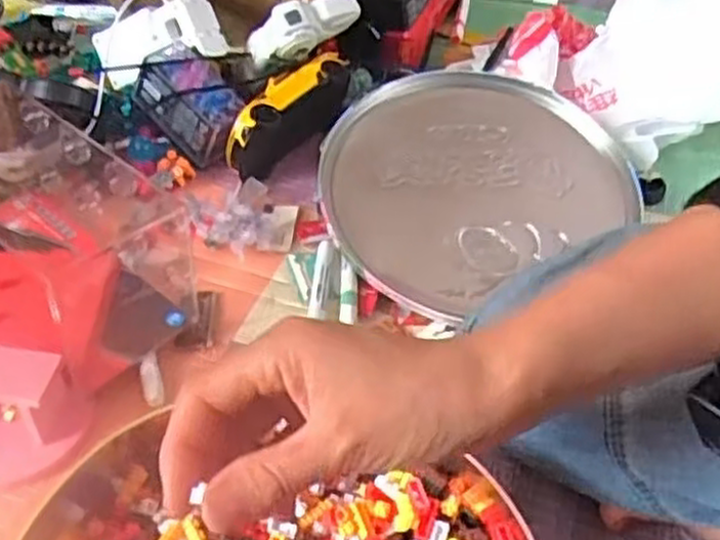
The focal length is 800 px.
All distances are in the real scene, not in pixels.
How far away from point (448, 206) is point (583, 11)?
1.612 feet

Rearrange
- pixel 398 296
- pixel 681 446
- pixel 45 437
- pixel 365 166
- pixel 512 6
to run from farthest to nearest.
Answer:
pixel 512 6 > pixel 365 166 > pixel 398 296 > pixel 45 437 > pixel 681 446

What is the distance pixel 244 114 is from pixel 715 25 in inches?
15.35

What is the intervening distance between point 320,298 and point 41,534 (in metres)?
0.24

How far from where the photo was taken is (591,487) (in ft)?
1.40

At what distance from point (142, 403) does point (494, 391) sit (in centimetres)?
29.1

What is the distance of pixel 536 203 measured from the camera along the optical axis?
63.3 centimetres

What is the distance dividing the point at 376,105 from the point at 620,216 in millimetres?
213

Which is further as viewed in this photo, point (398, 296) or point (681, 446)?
point (398, 296)

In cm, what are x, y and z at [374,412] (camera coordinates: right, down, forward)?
(0.5, 4.7, 26.6)

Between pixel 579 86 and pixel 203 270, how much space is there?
1.284ft

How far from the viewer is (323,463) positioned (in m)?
0.27

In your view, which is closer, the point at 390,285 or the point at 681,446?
the point at 681,446

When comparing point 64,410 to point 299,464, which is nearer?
point 299,464

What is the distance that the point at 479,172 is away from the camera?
64.4 cm

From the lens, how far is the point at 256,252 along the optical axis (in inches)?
24.17

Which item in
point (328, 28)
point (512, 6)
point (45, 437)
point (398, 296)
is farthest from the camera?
point (512, 6)

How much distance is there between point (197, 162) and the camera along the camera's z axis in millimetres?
683

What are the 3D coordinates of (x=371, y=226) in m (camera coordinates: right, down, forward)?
(0.008, -0.032, 0.590)

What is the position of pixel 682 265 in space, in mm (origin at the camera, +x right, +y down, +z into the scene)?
(114, -2, 286)

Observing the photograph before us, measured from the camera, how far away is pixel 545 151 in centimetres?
65.6

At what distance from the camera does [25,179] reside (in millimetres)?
637

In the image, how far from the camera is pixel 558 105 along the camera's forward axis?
2.225 feet
